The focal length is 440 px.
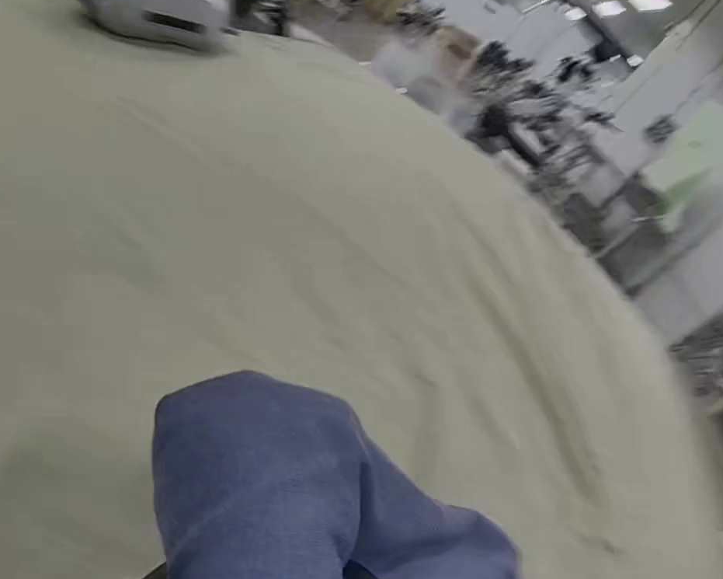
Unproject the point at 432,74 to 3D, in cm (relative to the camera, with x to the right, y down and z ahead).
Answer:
(97.6, -271.8, 523.2)

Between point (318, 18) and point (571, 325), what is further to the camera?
point (318, 18)

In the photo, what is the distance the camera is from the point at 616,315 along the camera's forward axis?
87.1 cm

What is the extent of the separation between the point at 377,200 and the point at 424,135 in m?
0.383

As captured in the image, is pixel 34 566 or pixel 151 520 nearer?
pixel 34 566

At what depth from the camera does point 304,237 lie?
33.4 cm

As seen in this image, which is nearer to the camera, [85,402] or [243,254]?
[85,402]

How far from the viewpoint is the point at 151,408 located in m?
0.177

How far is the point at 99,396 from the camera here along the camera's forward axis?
16.4 cm

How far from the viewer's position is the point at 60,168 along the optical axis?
23.9cm

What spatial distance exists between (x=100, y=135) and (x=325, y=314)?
8.50 inches

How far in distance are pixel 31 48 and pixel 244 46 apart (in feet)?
1.126

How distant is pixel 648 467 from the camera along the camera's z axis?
51.5 centimetres

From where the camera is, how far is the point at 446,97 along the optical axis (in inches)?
183.88

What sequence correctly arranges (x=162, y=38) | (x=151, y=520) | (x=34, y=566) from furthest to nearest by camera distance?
(x=162, y=38) → (x=151, y=520) → (x=34, y=566)

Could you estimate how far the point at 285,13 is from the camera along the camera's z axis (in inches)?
31.04

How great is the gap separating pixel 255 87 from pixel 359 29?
17.513 ft

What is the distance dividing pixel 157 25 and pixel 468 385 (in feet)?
1.673

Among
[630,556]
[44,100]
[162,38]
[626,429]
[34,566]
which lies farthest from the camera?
[626,429]

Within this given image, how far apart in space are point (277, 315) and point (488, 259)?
1.140 feet

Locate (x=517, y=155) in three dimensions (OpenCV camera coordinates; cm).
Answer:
(130.8, -112.4, 349.2)

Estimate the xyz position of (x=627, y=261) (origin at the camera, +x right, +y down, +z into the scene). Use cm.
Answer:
(257.1, -37.0, 384.5)

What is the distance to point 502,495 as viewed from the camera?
0.922 ft
